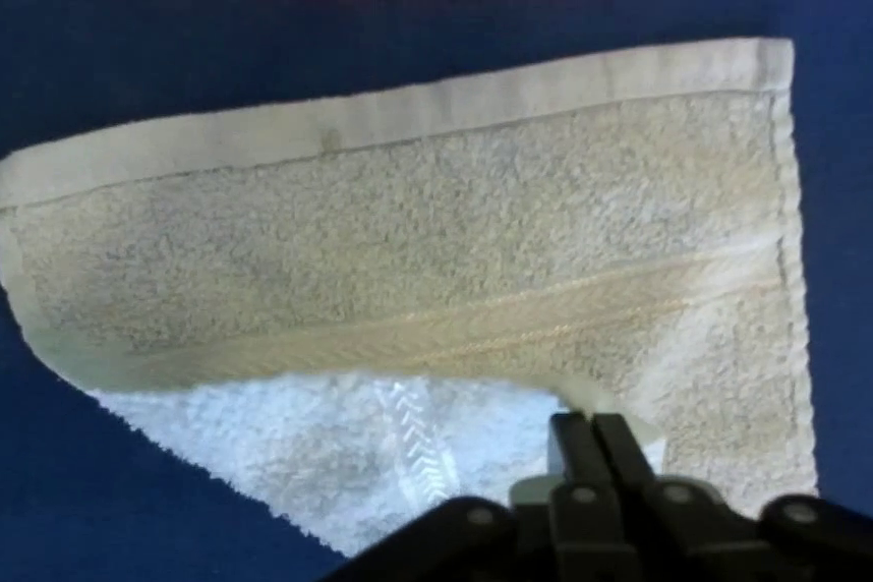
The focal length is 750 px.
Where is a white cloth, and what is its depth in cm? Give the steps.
Pixel: (332, 281)
Opposite edges: (31, 347), (800, 269)
Span in the image = √((800 - 31)² + (347 - 269)²) = 773 px
True span ≈ 23.4 cm
Depth = focal length × true span / span in the image = 750 × 23.4 / 773 = 22.7 cm
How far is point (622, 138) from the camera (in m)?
0.223
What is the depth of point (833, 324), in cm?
24.9
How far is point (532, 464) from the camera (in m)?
0.229
